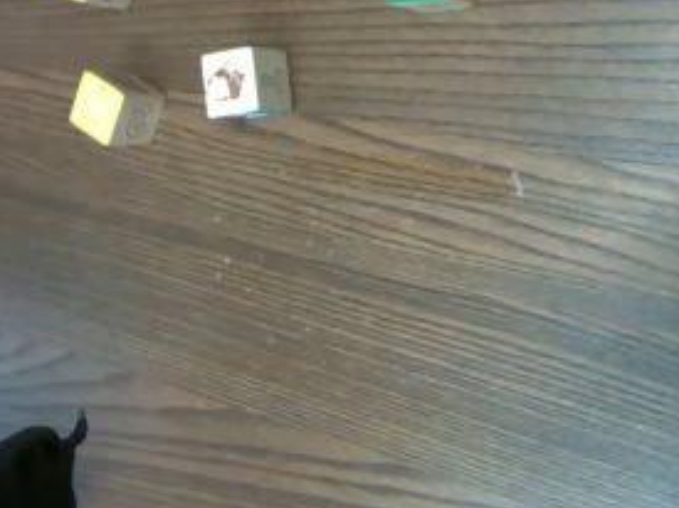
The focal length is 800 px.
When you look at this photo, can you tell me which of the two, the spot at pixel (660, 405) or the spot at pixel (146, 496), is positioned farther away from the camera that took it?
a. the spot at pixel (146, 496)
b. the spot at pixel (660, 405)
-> a
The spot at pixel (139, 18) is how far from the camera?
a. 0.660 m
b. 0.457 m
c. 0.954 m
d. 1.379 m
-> b
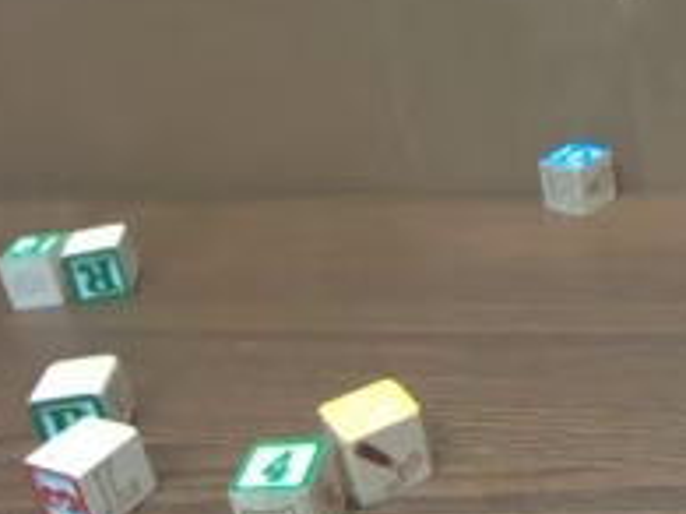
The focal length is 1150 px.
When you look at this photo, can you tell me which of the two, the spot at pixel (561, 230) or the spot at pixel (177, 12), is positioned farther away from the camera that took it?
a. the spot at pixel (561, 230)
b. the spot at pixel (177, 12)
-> b
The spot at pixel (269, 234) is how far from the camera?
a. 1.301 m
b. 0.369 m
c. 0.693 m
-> c
